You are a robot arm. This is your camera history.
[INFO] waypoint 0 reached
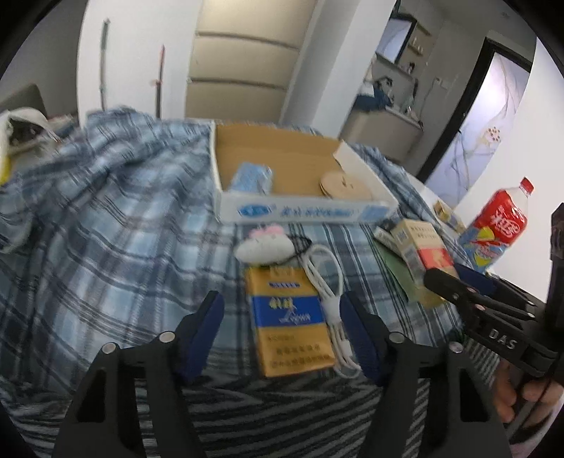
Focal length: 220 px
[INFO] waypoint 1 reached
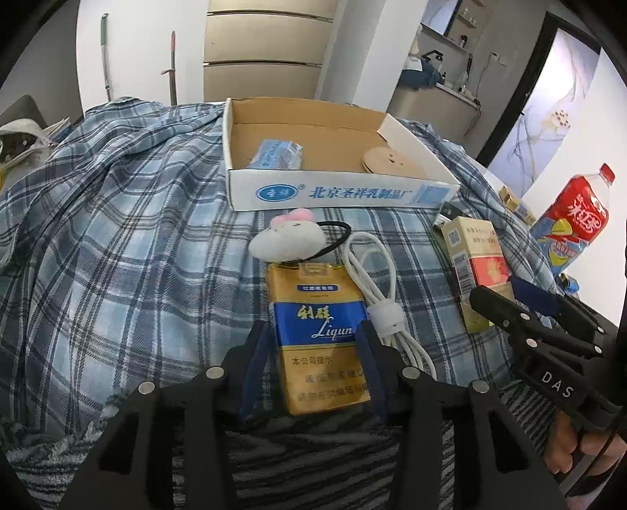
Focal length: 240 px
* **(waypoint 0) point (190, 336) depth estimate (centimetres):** 7.2
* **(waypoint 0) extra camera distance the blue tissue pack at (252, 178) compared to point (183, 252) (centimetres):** 5.0
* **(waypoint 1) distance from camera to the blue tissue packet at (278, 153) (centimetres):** 19.0
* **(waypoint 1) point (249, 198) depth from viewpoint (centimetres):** 17.0
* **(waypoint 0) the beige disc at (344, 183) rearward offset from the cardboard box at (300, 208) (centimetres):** 8.9
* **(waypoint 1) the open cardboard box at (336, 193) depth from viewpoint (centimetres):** 19.1
